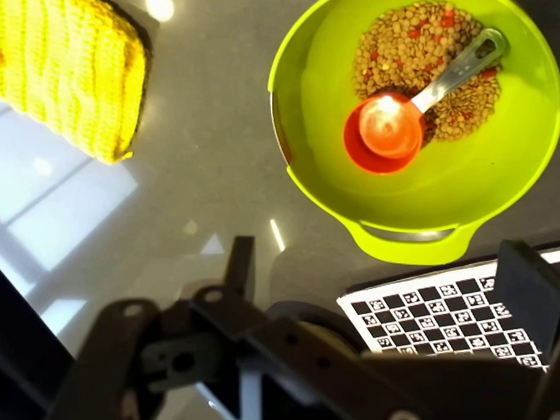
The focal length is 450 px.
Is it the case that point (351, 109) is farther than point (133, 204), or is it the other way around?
point (133, 204)

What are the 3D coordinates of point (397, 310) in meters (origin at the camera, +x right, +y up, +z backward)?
(0.130, -0.112, -0.496)

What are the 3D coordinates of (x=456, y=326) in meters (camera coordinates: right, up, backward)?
(0.189, -0.125, -0.477)

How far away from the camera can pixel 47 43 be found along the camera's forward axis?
1.495 feet

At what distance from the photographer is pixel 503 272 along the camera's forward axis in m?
0.155

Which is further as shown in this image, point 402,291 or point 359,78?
point 402,291

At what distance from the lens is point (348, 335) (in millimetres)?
569

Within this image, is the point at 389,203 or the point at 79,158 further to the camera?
the point at 79,158

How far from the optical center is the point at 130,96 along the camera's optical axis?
463mm

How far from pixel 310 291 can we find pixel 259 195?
142 millimetres

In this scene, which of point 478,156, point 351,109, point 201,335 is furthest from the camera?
point 351,109

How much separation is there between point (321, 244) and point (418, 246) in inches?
6.41

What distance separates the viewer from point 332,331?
22.70 inches

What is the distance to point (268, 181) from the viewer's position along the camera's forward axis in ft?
1.563

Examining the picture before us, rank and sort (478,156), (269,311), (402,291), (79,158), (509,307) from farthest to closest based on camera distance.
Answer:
1. (269,311)
2. (79,158)
3. (402,291)
4. (478,156)
5. (509,307)

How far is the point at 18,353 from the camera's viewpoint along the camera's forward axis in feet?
4.141

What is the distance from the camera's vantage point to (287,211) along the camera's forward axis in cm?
49.2

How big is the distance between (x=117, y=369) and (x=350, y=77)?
32.2 centimetres

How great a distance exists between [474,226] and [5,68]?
49.8 centimetres

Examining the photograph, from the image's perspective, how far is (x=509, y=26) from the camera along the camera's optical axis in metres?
0.284

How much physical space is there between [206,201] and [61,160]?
0.200m

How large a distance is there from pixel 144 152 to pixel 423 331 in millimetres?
373

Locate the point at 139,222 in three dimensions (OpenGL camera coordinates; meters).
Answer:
(-0.182, -0.016, -0.592)
